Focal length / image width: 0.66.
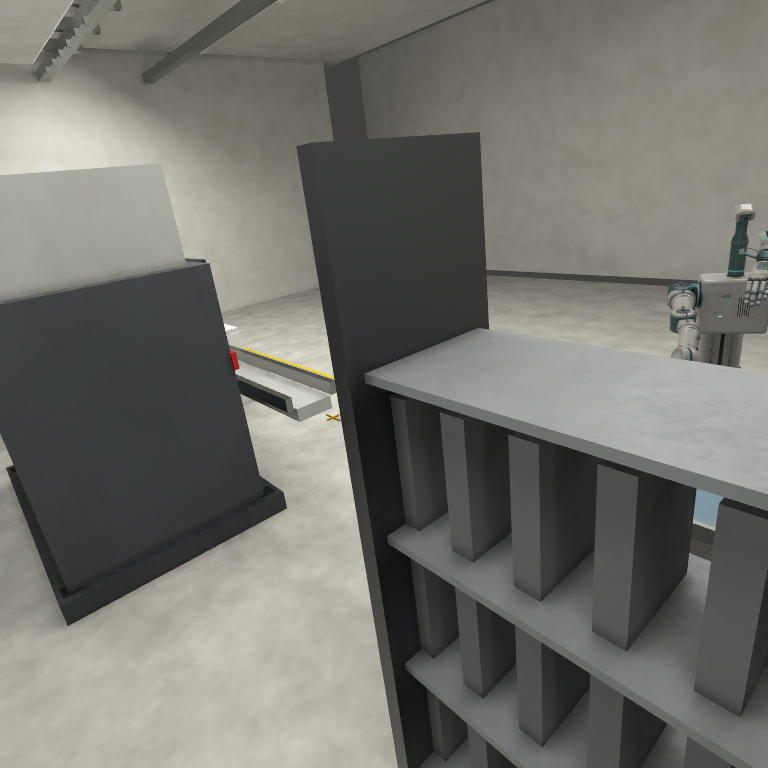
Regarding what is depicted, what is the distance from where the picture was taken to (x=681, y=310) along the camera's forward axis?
2.121m

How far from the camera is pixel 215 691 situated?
2.099m

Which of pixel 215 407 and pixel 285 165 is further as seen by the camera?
pixel 285 165

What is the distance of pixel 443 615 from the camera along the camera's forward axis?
52.33 inches

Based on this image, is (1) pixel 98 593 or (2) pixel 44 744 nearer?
(2) pixel 44 744

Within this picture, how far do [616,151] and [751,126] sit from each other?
169.4cm

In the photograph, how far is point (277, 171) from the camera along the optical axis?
9.487m

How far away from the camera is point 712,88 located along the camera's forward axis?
6.566m

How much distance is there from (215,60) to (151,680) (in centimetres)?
915.7

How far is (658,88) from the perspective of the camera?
7.006 m

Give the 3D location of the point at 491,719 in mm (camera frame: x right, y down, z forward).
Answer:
(243, 759, 1176)

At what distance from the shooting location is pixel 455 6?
751.7 centimetres

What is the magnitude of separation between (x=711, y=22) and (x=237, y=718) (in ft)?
27.944

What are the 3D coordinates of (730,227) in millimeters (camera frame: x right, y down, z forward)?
(4599, -2077, 6901)

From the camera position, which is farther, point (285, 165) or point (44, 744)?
point (285, 165)

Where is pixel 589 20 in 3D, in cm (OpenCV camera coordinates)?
(291.3, -515.3, 737.0)

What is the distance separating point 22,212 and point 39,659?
199.9cm

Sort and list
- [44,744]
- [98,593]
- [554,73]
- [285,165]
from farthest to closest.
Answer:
[285,165], [554,73], [98,593], [44,744]

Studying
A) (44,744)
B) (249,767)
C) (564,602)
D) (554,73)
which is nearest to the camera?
(564,602)

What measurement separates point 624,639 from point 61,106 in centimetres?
909.1

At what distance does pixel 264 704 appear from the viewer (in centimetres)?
202.0

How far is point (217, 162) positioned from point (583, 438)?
9421mm

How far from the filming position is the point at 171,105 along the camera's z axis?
26.653 feet
